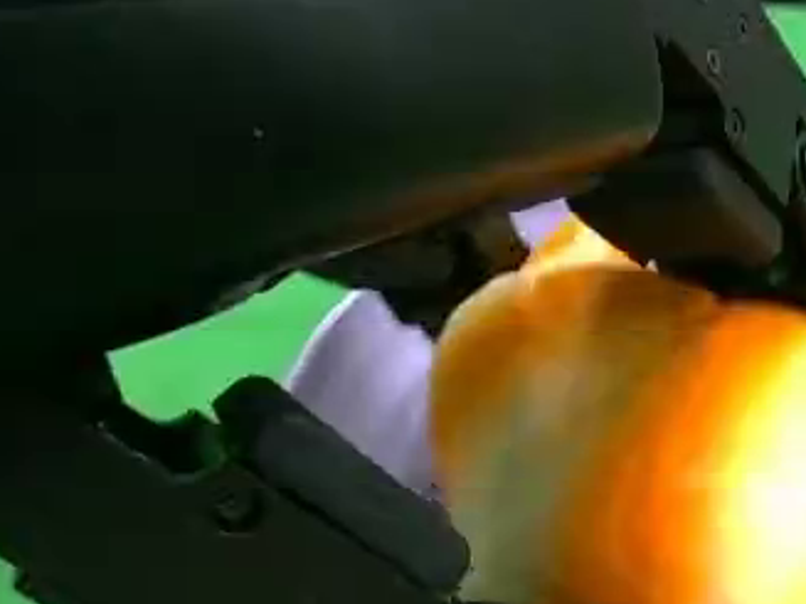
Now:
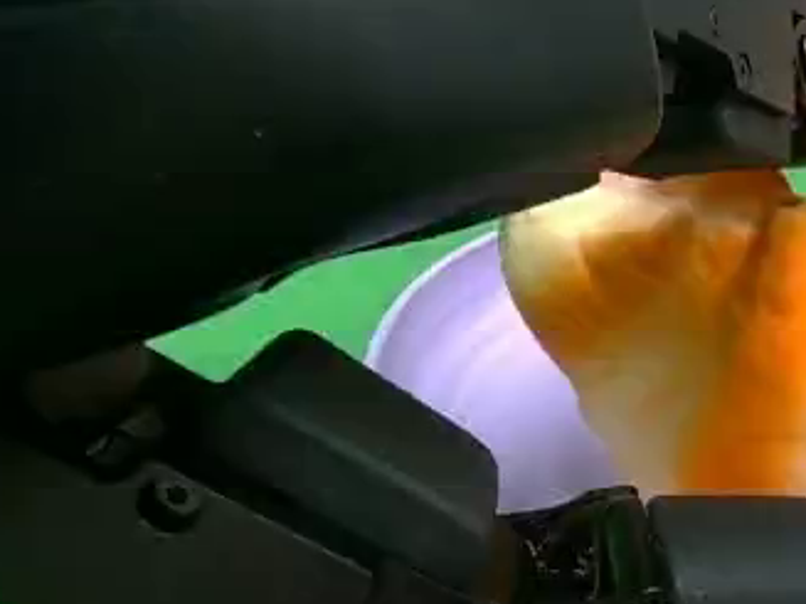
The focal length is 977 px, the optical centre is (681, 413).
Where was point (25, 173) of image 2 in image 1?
on the gripper
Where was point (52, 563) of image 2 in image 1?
on the gripper
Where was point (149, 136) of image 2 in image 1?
on the gripper
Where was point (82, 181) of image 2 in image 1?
on the gripper
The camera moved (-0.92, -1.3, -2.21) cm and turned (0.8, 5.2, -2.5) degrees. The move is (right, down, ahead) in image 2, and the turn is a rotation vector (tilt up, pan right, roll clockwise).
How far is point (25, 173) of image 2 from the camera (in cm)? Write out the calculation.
In image 1: it moves with the camera, so can't triangulate
Depth: about 5.5 cm
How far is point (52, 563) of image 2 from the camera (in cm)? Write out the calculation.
In image 1: it moves with the camera, so can't triangulate
Depth: about 7.5 cm
